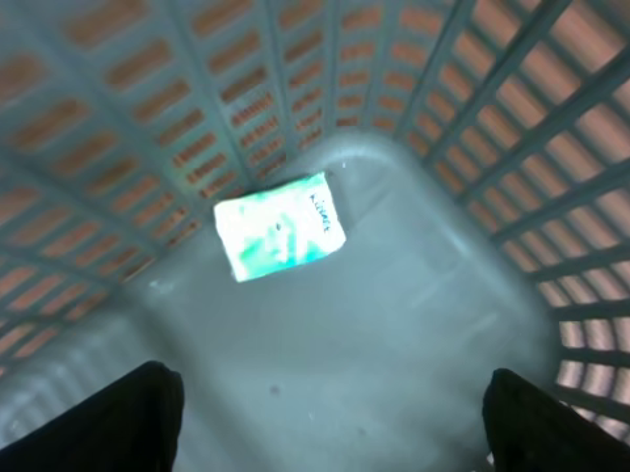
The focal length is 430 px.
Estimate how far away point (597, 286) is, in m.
0.236
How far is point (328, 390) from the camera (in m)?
0.283
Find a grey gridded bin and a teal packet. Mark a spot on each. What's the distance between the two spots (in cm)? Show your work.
Grey gridded bin: pixel (108, 112), depth: about 15.9 cm
Teal packet: pixel (280, 230), depth: about 27.2 cm
Gap across the image: about 6.6 cm
Depth gap = 27.2 - 15.9 = 11.3 cm
Straight-line distance = sqrt(gap across the image^2 + depth gap^2) = sqrt(6.6^2 + 11.3^2) = 13.1 cm
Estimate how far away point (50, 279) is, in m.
0.218
